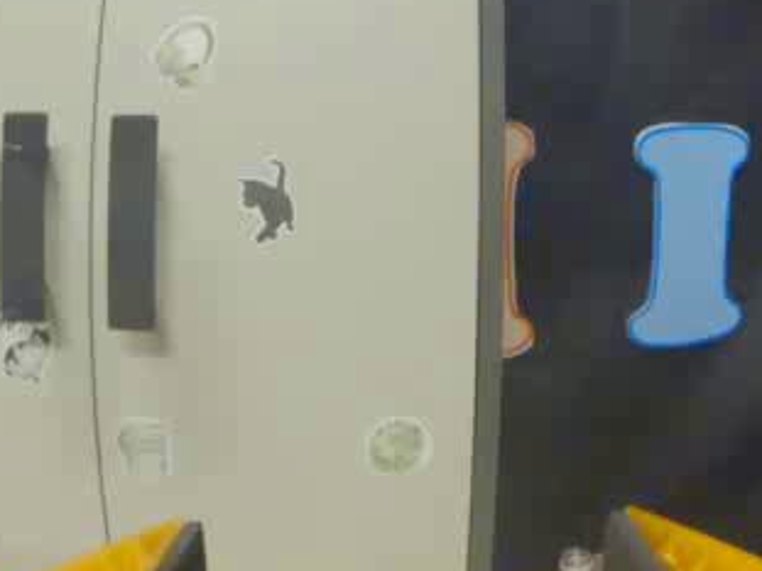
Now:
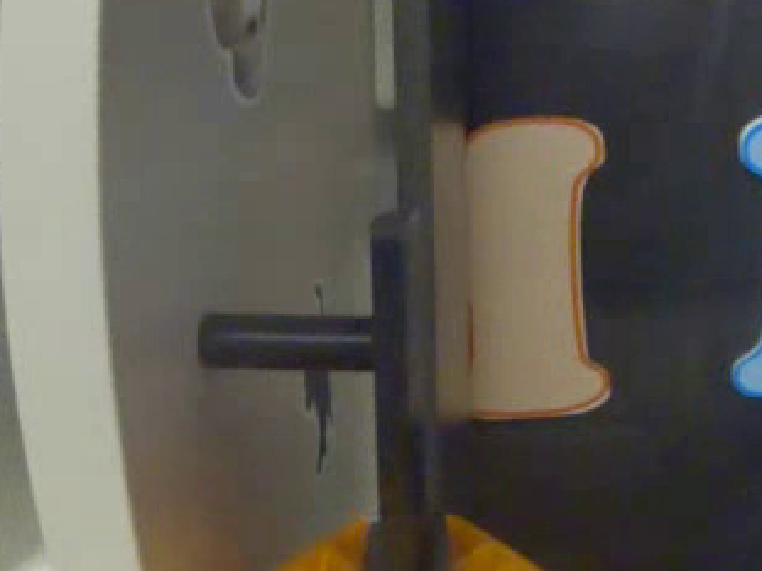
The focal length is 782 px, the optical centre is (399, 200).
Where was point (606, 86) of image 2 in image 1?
[534, 100]
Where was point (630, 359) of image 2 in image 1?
[549, 314]
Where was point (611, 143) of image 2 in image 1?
[538, 142]
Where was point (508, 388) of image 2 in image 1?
hidden
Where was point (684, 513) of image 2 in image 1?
[589, 428]
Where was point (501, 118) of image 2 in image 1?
hidden
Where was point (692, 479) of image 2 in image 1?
[594, 399]
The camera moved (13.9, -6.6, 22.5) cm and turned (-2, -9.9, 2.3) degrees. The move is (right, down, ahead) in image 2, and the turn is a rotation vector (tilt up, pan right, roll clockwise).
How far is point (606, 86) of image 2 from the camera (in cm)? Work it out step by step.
Same point in image 1: (534, 100)
Lens distortion: too large to triangulate
Estimated depth ≈ 67.7 cm
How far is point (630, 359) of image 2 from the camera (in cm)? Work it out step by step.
Same point in image 1: (549, 314)
Lens distortion: too large to triangulate
Estimated depth ≈ 69.7 cm
